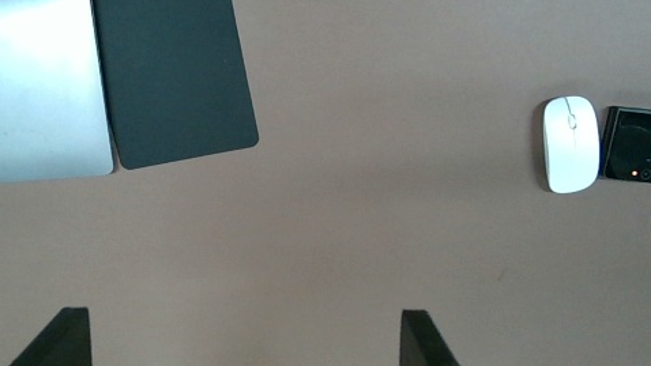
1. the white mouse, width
I'd say 6.1cm.
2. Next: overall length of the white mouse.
Approximately 11.0cm.
